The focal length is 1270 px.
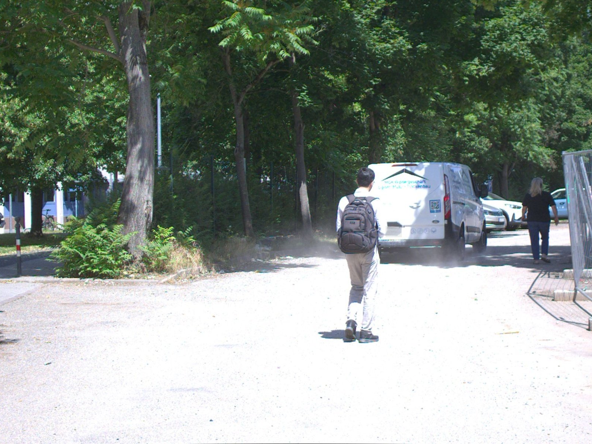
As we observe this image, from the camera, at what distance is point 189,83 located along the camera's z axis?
22815 millimetres

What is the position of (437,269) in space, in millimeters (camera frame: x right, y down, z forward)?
(2567, 865, 23038)

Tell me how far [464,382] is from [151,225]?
11.5 m

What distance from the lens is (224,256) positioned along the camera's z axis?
23.9 meters

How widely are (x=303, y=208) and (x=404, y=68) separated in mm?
5133

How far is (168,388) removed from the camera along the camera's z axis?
10.2m

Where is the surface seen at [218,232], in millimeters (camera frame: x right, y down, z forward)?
(-1632, 222, 26630)

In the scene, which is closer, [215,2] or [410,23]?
[215,2]

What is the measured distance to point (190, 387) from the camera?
10.1 meters

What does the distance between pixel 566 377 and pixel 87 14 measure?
12.9 meters

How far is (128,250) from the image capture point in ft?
68.4

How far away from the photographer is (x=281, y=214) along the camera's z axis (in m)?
31.8

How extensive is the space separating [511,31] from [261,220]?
10108 millimetres

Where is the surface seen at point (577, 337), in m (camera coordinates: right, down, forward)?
(2.99, 1.22, 13.49)

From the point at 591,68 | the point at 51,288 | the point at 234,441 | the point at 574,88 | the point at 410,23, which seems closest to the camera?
the point at 234,441

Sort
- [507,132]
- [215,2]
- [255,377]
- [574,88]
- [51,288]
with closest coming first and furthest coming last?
[255,377]
[51,288]
[215,2]
[507,132]
[574,88]

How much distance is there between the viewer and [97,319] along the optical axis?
1547 cm

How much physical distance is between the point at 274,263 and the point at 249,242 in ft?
2.48

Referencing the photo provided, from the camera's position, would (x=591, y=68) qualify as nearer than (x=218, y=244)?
No

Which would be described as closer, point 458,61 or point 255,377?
point 255,377

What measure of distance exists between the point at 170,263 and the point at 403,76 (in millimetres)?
13371

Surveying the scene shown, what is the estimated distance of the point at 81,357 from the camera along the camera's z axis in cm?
1198

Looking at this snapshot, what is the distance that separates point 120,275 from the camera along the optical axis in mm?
20789
